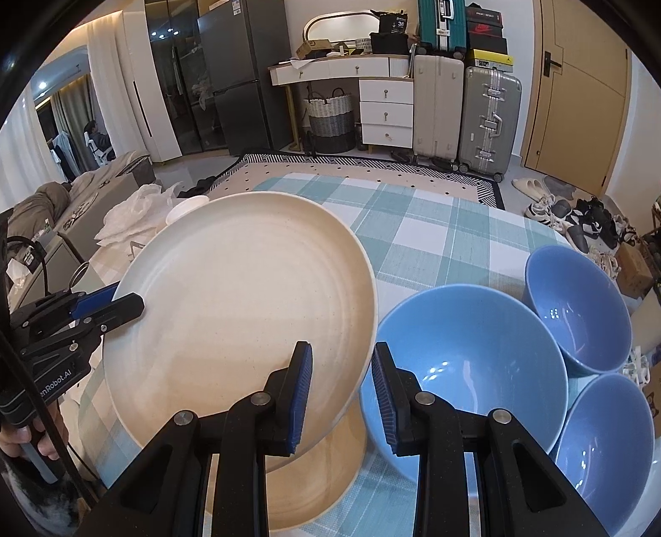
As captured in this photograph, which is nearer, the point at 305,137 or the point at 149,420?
the point at 149,420

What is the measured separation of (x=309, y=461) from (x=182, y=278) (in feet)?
0.673

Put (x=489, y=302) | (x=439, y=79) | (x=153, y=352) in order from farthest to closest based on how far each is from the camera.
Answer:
(x=439, y=79) > (x=489, y=302) > (x=153, y=352)

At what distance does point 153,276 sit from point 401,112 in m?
1.875

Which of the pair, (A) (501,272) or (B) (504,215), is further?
(B) (504,215)

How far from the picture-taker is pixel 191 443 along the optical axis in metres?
0.052

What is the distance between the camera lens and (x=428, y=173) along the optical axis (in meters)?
1.636

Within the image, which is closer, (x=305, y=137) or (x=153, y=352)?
(x=153, y=352)

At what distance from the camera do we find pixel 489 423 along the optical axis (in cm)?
5.6

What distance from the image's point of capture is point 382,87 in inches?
57.12

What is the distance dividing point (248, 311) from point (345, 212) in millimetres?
359

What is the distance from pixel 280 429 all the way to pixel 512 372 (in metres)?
0.251

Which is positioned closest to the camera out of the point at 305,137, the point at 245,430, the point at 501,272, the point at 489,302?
the point at 245,430

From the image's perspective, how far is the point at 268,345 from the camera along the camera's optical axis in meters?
0.155

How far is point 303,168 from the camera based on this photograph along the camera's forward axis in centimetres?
184.0

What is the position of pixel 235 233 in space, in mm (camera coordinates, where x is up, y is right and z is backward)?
(28, -74, -192)

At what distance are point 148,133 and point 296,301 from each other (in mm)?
3819

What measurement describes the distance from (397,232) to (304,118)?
2.077 metres

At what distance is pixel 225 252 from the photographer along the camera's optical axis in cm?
18.9

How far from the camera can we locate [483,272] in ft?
1.146

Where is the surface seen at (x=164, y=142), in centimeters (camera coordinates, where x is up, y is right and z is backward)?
(165.7, -213.5, -252.8)

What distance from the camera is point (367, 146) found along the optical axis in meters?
1.952

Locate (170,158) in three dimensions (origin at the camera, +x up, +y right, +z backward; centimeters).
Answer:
(148.8, -211.6, -271.5)
